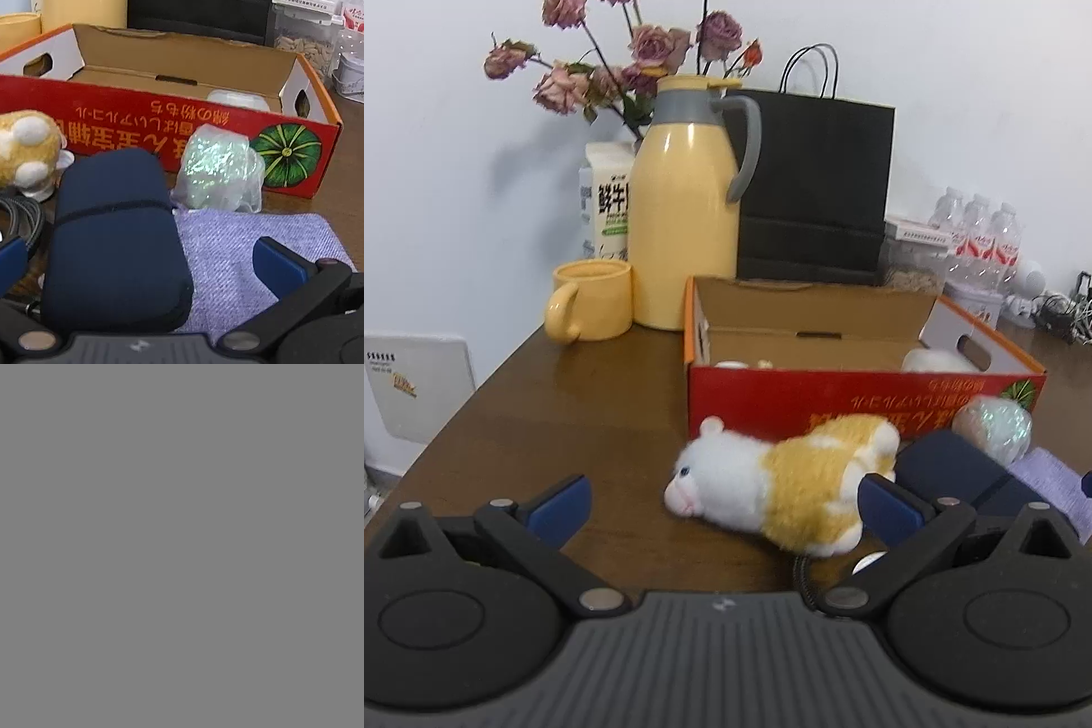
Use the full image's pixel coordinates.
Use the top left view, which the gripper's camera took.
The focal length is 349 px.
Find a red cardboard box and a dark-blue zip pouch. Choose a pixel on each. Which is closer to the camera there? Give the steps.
Red cardboard box: at (149, 124), depth ≈ 27.1 cm
Dark-blue zip pouch: at (114, 249), depth ≈ 16.6 cm
Depths: 16.6 < 27.1
Answer: dark-blue zip pouch
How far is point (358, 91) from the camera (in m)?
0.48
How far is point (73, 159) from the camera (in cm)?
28.9
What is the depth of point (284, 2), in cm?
44.8
